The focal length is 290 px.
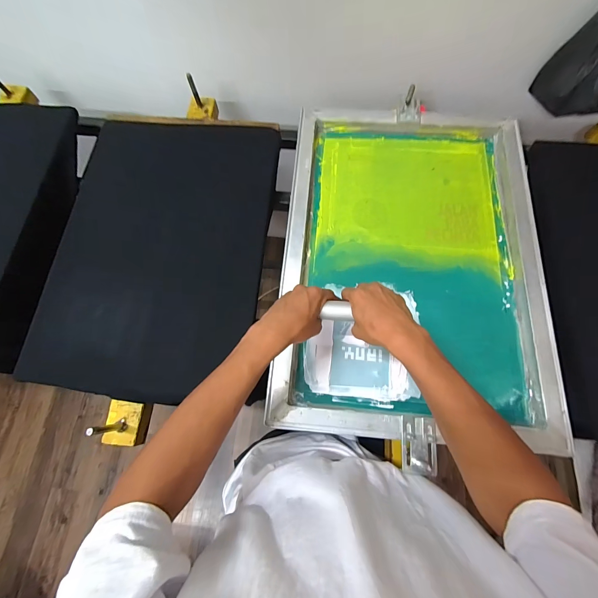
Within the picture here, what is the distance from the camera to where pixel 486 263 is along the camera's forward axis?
1.818ft

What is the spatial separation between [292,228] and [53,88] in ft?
3.23

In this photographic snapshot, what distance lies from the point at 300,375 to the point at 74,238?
1.706 ft

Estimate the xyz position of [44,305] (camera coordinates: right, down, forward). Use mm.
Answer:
(-470, 12, 553)

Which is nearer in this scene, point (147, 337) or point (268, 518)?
point (268, 518)

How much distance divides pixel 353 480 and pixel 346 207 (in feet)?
1.59

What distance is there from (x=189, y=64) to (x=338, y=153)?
490 mm

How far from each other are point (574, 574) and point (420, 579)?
11.0 cm

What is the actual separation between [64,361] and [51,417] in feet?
3.82

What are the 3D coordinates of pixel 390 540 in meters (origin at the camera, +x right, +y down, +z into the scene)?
(0.083, 0.217, 0.259)

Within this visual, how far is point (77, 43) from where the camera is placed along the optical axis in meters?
0.88

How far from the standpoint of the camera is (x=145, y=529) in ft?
0.80

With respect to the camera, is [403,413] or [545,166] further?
[545,166]

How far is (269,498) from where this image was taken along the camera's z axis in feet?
1.21

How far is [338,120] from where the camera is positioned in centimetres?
68.8

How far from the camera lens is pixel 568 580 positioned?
0.21m

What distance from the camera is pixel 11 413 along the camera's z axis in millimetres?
1335

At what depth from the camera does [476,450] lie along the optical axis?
0.30m

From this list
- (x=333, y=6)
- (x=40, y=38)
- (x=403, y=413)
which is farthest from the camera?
(x=40, y=38)

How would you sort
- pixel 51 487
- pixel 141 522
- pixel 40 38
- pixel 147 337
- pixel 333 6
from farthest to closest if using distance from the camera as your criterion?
pixel 51 487 → pixel 40 38 → pixel 333 6 → pixel 147 337 → pixel 141 522

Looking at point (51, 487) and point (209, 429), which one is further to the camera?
point (51, 487)

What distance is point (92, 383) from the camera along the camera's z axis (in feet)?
1.66

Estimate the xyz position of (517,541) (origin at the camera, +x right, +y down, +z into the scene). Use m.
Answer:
(0.195, 0.215, 0.255)
